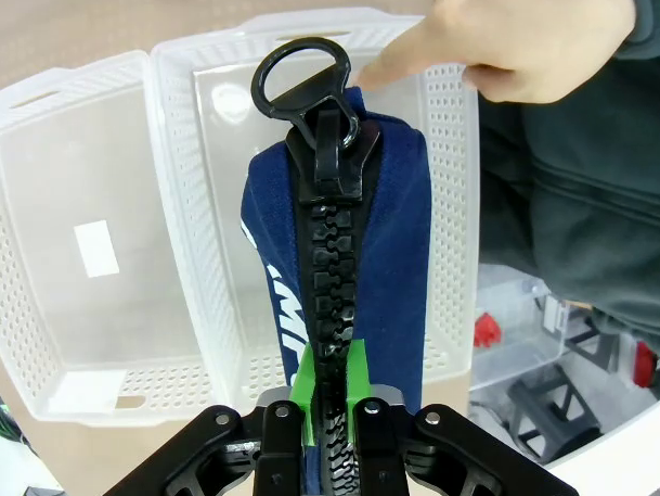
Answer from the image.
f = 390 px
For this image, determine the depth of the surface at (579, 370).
155.8 cm

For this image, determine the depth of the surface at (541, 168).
34.2 cm

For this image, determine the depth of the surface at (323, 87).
12.4 cm

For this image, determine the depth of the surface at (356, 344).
13.1 cm

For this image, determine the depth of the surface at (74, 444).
38.8 cm

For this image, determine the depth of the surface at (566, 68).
13.6 cm

